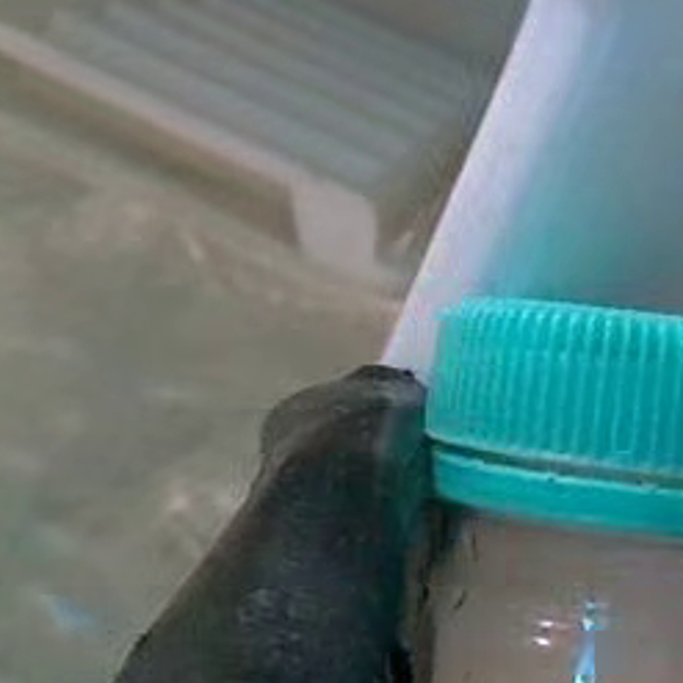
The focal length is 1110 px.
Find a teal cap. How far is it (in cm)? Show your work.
Pixel: (571, 413)
Endpoints: (603, 525), (629, 311)
Size in the image = √((629 − 603)² + (525 − 311)²) = 216 px
Real size ≈ 1.6 cm
Depth = focal length × real size ÷ size in the image = 1110 × 1.6 ÷ 216 = 8.2 cm
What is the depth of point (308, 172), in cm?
31.6
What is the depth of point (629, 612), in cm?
8.8
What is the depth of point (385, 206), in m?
0.320
